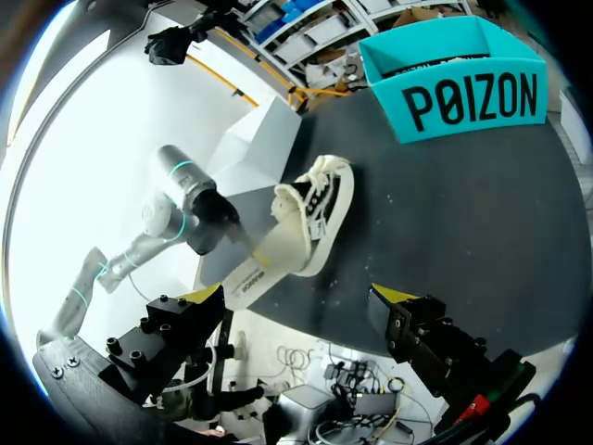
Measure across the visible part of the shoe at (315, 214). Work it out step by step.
Actual span ≈ 13.5 cm
Edge pixels: (275, 198), (340, 225)
Span in the image = sqrt((340 - 275)^2 + (225 - 198)^2) = 70 px
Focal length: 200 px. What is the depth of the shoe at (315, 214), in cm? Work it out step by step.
Depth = focal length * actual span / span in the image = 200 * 13.5 / 70 = 38.6 cm
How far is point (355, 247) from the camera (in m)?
0.34
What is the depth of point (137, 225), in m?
1.15
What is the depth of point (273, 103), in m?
0.56
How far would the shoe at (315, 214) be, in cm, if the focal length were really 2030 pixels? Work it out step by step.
Depth = focal length * actual span / span in the image = 2030 * 13.5 / 70 = 391.5 cm
